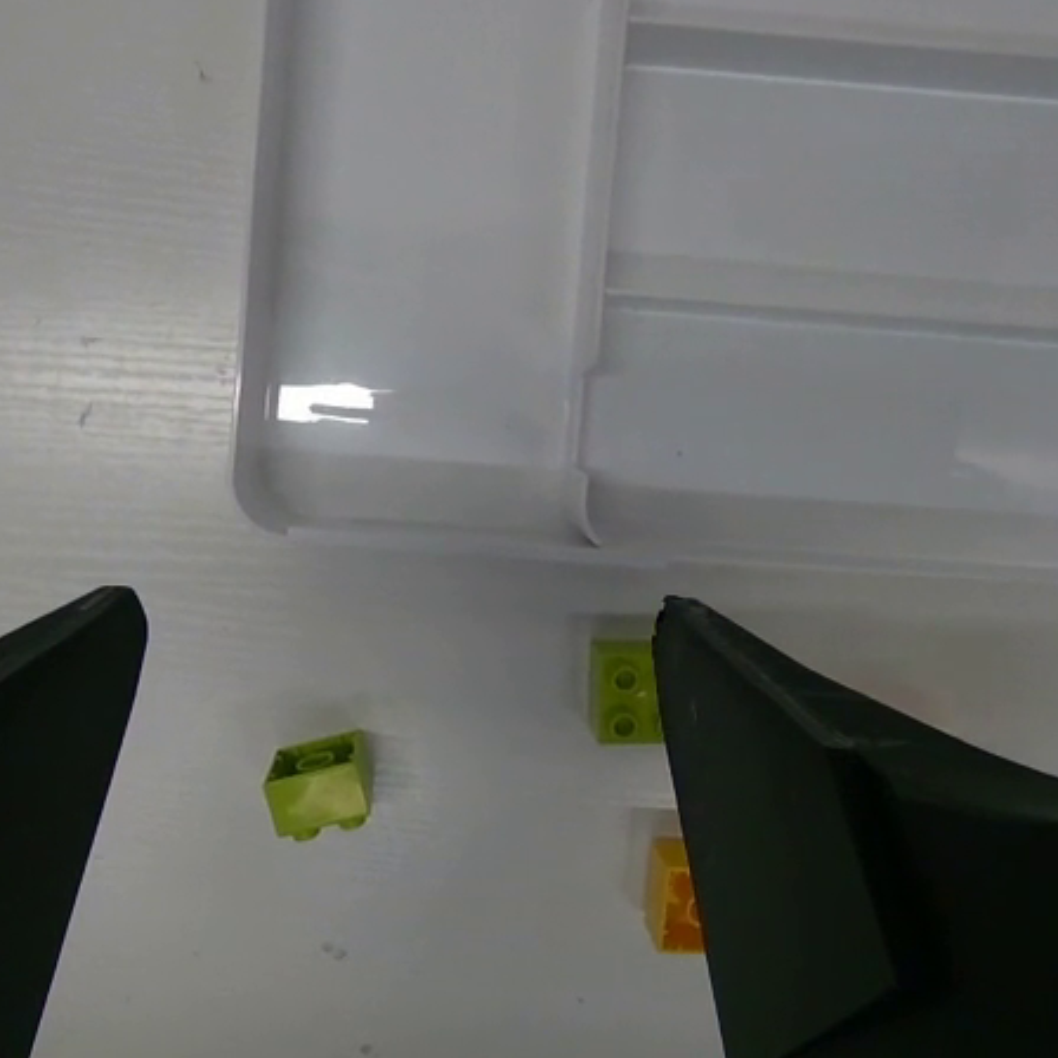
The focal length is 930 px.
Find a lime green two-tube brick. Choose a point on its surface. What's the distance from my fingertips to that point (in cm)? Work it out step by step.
Where the fingertips would meet: at (387, 613), depth: about 14.9 cm
Lime green two-tube brick: at (317, 785), depth: about 30.1 cm
Forward = object depth - fingertip depth = 30.1 - 14.9 = 15.2 cm
Right of the fingertips: about -2.9 cm
Down from the fingertips: about 7.3 cm
Distance = sqrt(forward^2 + right^2 + down^2) = sqrt(15.2^2 + (-2.9)^2 + 7.3^2) = 17.1 cm
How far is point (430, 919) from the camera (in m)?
0.338
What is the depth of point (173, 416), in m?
0.316
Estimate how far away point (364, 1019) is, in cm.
34.2
